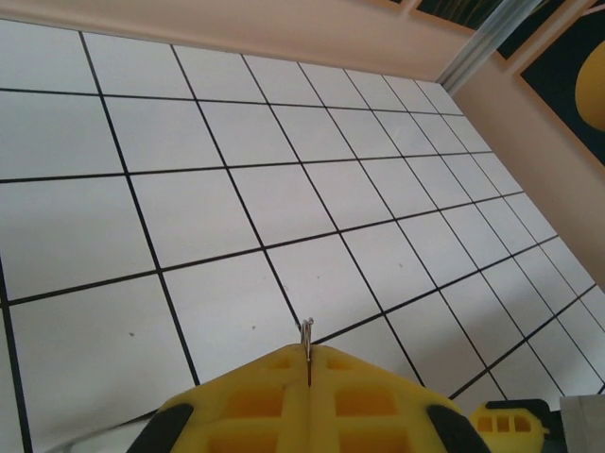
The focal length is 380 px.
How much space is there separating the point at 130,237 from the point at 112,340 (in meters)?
0.09

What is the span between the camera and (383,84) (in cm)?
68.5

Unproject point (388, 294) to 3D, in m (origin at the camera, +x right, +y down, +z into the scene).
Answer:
(0.095, 0.072, 0.404)

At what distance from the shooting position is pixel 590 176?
0.69 meters

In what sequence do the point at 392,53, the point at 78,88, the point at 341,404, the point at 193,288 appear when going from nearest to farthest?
1. the point at 341,404
2. the point at 193,288
3. the point at 78,88
4. the point at 392,53

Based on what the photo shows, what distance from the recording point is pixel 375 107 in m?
0.62

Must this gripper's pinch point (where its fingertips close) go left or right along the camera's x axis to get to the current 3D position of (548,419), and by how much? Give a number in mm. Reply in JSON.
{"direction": "right", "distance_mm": 155}

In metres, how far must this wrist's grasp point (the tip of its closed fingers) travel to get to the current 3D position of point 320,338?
0.25

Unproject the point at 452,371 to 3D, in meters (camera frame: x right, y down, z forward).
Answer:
(0.158, 0.149, 0.386)

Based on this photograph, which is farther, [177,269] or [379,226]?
[379,226]

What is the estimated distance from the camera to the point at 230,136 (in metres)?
0.42

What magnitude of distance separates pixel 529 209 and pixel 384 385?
2.420ft

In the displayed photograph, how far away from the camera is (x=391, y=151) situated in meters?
0.57

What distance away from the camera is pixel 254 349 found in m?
0.30

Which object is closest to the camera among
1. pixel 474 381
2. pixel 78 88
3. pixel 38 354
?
pixel 38 354

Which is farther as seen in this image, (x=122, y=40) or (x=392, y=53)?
(x=392, y=53)

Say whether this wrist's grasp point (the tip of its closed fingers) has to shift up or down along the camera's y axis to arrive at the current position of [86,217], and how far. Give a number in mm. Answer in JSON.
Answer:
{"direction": "up", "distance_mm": 43}

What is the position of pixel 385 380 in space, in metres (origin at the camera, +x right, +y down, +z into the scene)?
(0.016, 0.030, 0.072)

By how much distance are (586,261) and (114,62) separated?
838 mm

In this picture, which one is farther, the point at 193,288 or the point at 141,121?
the point at 141,121

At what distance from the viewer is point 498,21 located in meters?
0.75

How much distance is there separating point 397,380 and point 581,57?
848 mm

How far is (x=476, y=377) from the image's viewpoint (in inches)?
15.65

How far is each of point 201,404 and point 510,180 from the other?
787mm

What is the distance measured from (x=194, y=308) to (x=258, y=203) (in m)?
0.13

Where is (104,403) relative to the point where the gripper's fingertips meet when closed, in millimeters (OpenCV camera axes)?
(-127, 78, 144)

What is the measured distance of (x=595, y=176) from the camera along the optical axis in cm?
67.9
